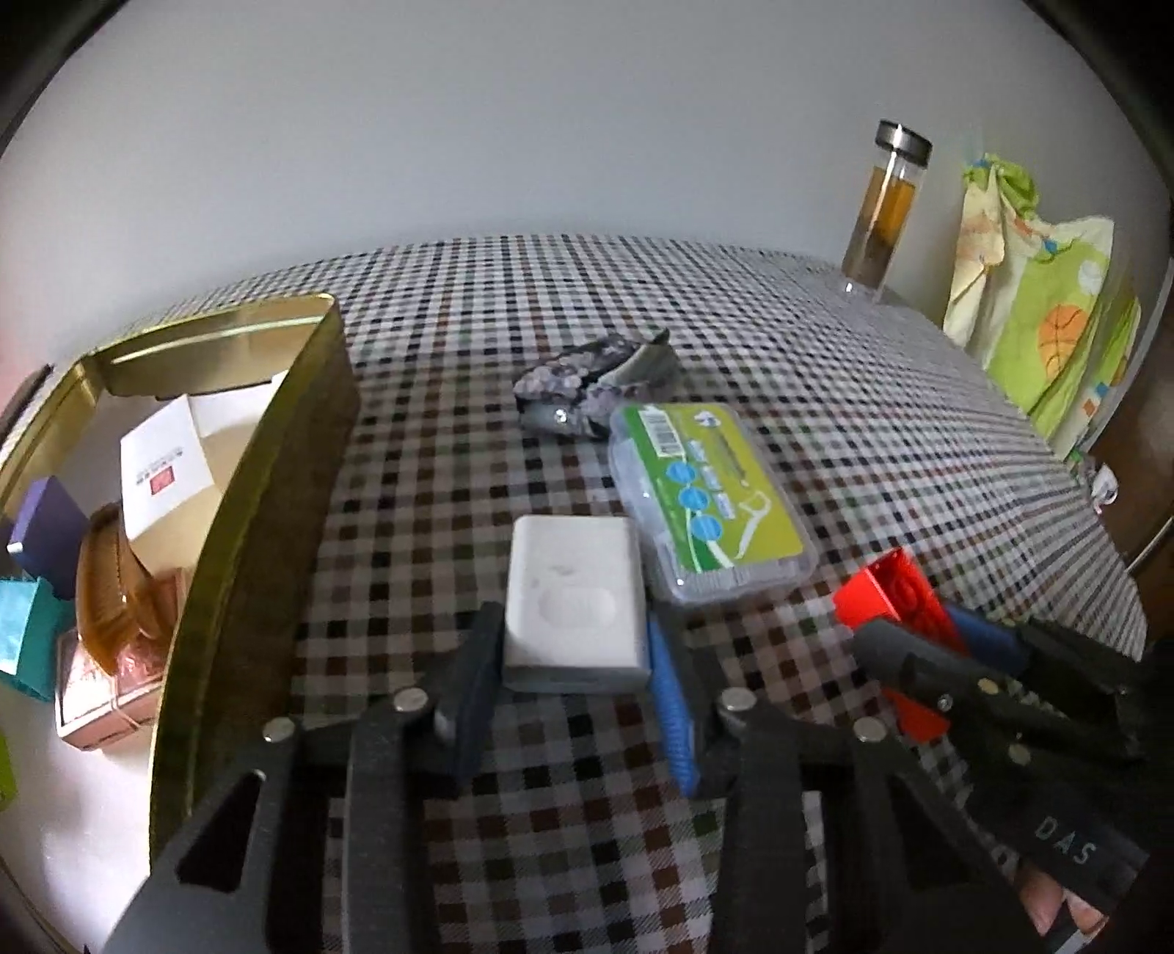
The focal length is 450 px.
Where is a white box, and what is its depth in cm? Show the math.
Location: (577, 634)
Edges: (506, 603), (644, 605)
Apparent span = √((644 − 506)² + (605 − 603)²) = 138 px
Real span ≈ 3.5 cm
Distance = focal length × real span ÷ apparent span = 450 × 3.5 ÷ 138 = 11.4 cm
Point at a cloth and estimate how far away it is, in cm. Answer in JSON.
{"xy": [572, 846], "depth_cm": 8.8}
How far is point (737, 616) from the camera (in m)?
0.134
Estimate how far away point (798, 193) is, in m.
0.368
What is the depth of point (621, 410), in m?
0.153
